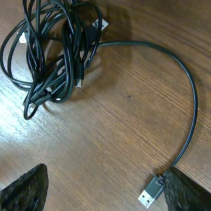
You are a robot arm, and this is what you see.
the silver USB plug at [150, 193] forward separation from the fingertips along the approach axis = 2.3 inches
Image-frame vertical shift to point the fingers at the silver USB plug at [150, 193] = down
left or right from the fingertips to the silver USB plug at [150, 193] = right
